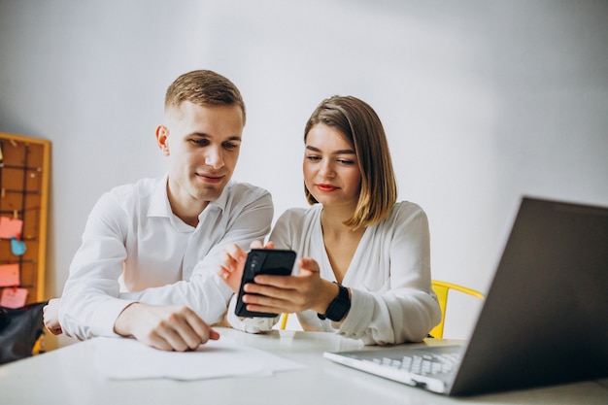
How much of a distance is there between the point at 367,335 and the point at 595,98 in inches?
72.8

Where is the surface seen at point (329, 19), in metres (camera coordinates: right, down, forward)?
(0.13, -0.92, 2.90)

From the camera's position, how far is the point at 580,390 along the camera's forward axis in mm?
812

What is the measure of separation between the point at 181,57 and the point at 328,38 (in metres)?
0.86

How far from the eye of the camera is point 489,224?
2.52 m

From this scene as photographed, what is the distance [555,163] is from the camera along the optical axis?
8.02 feet

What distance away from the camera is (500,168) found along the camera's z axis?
2516 millimetres

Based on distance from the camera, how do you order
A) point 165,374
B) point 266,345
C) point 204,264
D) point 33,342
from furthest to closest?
point 33,342, point 204,264, point 266,345, point 165,374

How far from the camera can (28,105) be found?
11.4ft

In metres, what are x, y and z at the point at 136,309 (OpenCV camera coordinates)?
(-0.29, 0.18, 0.99)

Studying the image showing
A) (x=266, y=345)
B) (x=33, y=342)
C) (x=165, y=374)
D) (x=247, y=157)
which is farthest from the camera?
(x=247, y=157)

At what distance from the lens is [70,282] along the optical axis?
127cm

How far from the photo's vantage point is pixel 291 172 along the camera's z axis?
290 centimetres

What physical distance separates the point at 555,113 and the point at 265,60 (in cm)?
142

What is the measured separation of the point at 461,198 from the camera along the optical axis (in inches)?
101

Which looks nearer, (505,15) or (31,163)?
(505,15)

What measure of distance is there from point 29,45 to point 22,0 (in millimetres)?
269

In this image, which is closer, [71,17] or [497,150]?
[497,150]

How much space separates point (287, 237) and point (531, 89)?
1520 mm

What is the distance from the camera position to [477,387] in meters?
0.71

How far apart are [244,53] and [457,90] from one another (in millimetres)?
1131

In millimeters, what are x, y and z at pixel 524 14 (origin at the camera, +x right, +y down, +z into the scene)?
(967, -825, 2521)

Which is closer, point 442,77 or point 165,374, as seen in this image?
point 165,374
